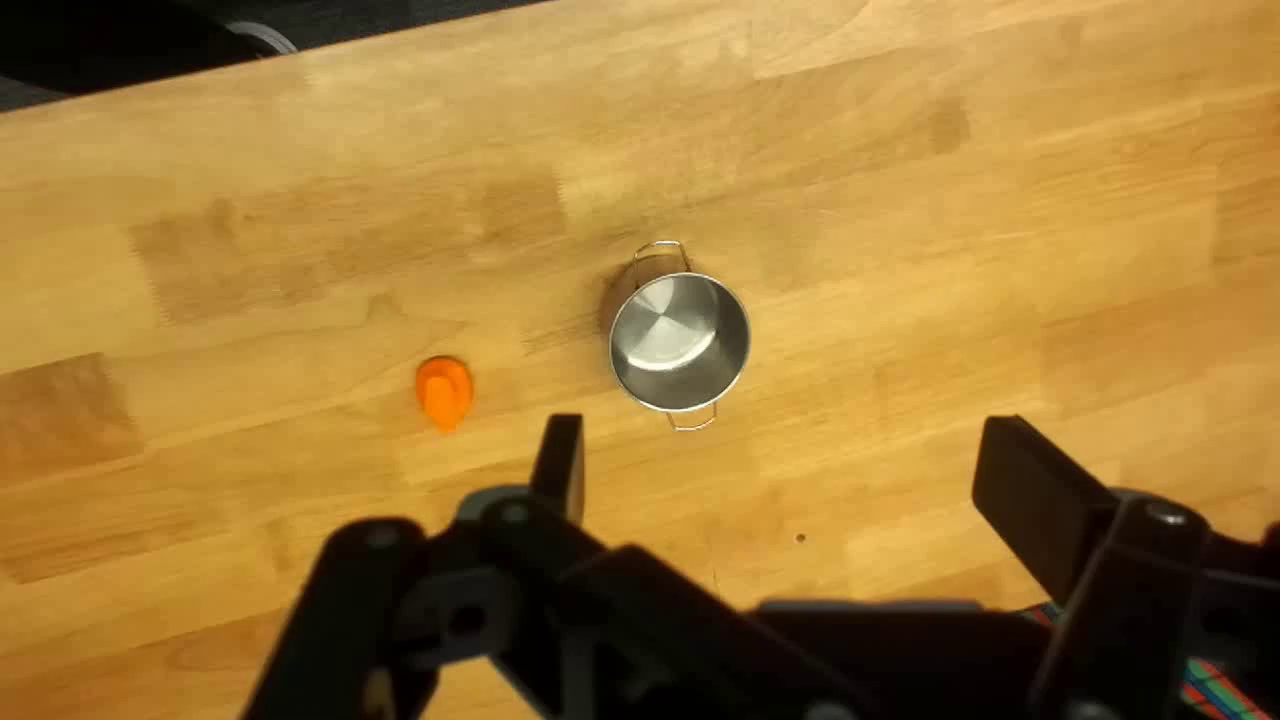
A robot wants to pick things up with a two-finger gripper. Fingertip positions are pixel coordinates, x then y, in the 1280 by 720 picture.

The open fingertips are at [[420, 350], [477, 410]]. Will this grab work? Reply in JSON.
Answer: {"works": true}

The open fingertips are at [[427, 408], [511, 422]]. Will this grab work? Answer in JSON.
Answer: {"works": false, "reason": "slips"}

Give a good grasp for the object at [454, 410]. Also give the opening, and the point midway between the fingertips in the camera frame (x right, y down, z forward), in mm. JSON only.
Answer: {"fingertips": [[401, 378], [487, 396]], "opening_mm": 60, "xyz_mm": [-140, 17, 520]}

